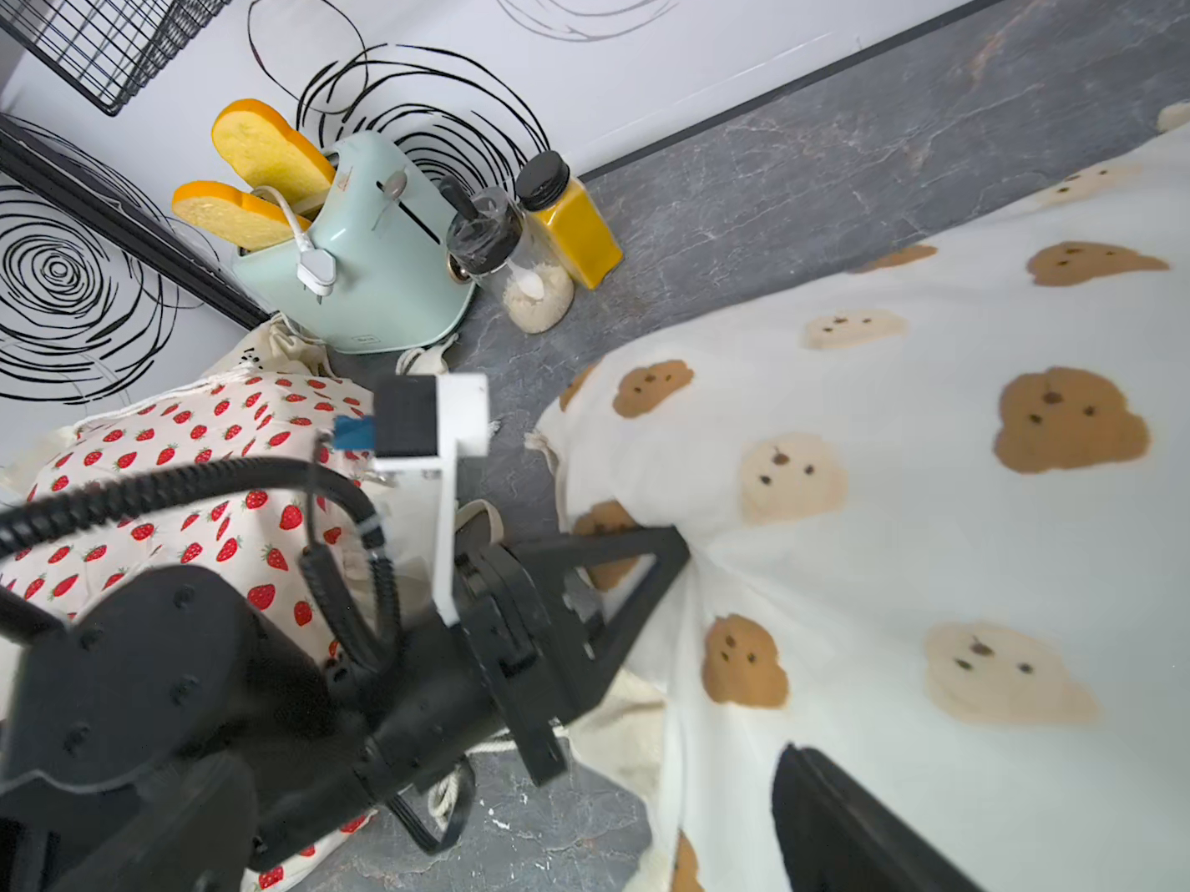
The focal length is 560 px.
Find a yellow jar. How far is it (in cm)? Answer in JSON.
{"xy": [553, 195], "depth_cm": 43.4}
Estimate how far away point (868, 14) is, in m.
0.441
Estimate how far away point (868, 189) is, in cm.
39.1
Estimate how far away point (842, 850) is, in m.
0.076
